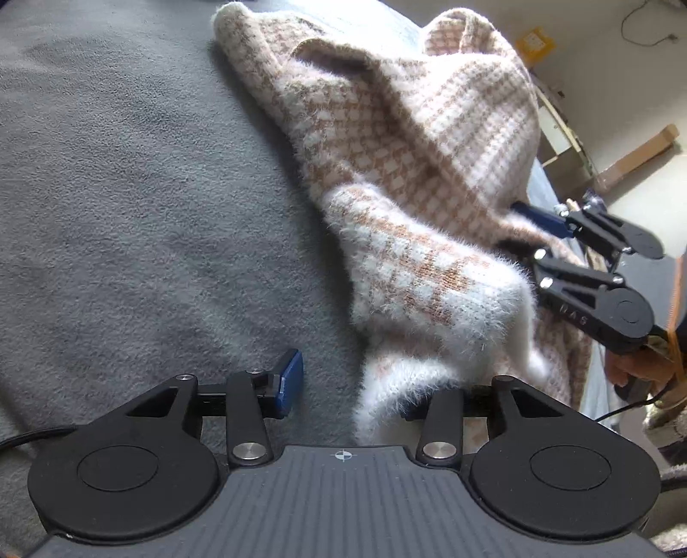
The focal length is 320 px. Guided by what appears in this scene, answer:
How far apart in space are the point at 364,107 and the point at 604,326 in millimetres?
187

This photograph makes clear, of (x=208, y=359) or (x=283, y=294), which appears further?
(x=283, y=294)

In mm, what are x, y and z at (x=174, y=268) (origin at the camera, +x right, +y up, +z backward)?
(-74, 7, -126)

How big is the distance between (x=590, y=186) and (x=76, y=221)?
2.031 meters

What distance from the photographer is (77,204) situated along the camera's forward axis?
0.338 ft

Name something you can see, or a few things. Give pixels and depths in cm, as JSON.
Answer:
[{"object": "bed cover", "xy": [107, 193], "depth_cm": 11.4}]

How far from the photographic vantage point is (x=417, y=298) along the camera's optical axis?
13.3 centimetres

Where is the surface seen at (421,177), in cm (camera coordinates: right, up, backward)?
(4.5, 6.3, -18.3)

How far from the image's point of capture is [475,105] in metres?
0.188

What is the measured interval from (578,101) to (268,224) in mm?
2173

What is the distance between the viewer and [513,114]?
201 mm

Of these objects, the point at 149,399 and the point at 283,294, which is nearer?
the point at 149,399

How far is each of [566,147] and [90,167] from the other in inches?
66.45

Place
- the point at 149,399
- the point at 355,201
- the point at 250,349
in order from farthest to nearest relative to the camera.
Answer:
the point at 355,201 → the point at 250,349 → the point at 149,399

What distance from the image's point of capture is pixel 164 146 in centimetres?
14.1

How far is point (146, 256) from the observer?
0.119 m

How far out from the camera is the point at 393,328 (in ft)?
0.466

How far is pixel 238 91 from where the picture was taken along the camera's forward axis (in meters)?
0.189
